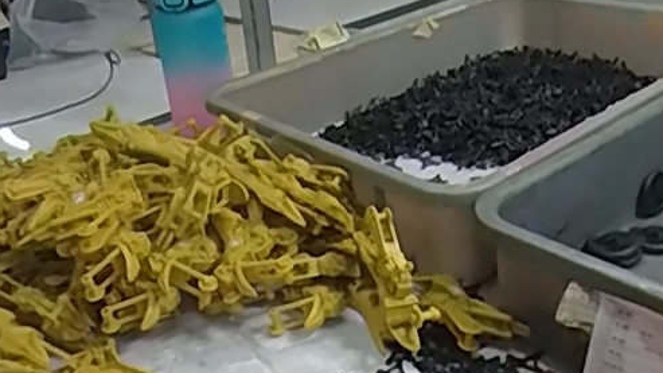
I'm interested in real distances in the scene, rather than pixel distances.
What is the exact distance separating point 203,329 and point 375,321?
0.449ft

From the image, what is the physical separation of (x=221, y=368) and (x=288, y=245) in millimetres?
104

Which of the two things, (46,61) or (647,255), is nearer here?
(647,255)

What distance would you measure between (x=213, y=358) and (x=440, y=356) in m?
0.165

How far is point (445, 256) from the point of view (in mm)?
599

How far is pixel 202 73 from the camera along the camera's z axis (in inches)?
37.60

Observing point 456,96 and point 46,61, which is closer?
point 456,96

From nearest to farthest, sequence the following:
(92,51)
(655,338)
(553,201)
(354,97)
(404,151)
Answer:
(655,338) → (553,201) → (404,151) → (354,97) → (92,51)

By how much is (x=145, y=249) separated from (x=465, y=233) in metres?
0.237

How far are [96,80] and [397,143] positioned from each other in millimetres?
667

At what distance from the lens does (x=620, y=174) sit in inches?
24.92

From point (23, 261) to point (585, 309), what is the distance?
17.73 inches

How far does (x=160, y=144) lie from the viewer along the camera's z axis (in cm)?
68.9

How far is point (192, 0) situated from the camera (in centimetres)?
85.2

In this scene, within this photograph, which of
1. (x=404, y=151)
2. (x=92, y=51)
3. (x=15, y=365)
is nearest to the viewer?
(x=15, y=365)

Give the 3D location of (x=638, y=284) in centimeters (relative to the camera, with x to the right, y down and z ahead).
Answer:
(17.1, 5.5, 43.1)

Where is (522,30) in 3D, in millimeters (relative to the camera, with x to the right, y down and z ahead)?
(264, -216, 1059)

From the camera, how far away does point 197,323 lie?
1.974ft

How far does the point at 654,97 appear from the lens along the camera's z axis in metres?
0.654

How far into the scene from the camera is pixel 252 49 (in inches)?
43.20

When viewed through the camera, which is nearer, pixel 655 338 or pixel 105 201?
pixel 655 338

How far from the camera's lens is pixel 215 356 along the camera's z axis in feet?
1.858

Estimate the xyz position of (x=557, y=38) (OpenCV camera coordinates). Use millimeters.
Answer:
(312, -204, 1057)
